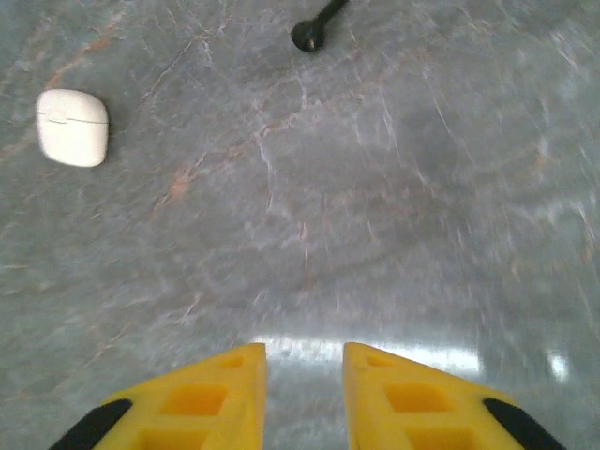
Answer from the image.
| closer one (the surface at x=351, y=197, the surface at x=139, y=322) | the surface at x=351, y=197 |
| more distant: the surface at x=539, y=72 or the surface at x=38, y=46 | the surface at x=38, y=46 |
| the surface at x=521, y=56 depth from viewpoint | 15.8cm |
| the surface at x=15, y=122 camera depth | 25.8cm |
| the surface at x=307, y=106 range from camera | 19.2cm |
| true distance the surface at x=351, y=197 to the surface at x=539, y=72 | 10.0cm |
